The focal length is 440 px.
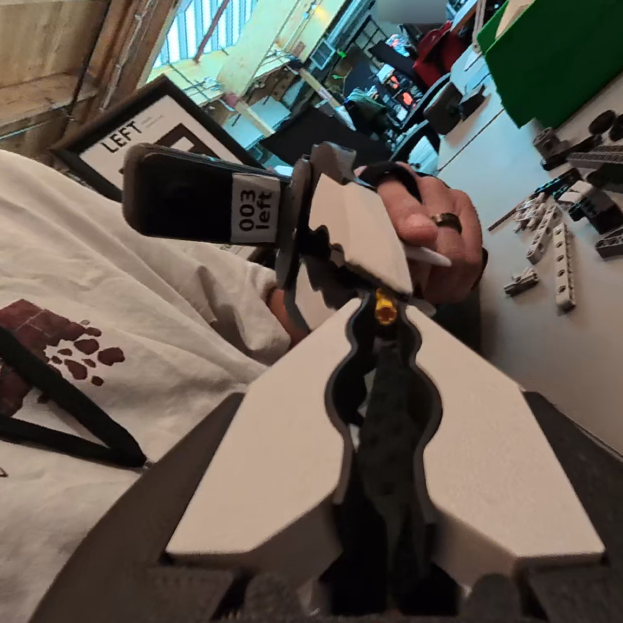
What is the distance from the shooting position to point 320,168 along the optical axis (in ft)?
0.731

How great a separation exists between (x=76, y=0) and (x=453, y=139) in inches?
195.66

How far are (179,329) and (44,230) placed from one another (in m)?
0.118

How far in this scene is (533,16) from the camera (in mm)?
373

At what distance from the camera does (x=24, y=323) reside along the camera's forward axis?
32.1cm

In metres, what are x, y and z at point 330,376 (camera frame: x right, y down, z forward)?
(0.005, 0.015, 0.099)

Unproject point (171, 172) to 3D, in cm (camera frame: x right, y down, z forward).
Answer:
(-6.6, -6.7, 24.3)

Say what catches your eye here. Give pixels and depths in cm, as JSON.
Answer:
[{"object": "connector", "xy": [385, 312], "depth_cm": 13.9}]

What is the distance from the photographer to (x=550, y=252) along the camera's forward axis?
0.285 metres

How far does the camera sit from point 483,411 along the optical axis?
8.3 cm

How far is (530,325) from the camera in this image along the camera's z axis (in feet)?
0.822

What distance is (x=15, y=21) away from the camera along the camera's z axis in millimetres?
4258

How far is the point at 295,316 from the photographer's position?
0.236 m

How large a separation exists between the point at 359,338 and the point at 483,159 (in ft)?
1.731

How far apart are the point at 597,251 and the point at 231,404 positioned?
248mm
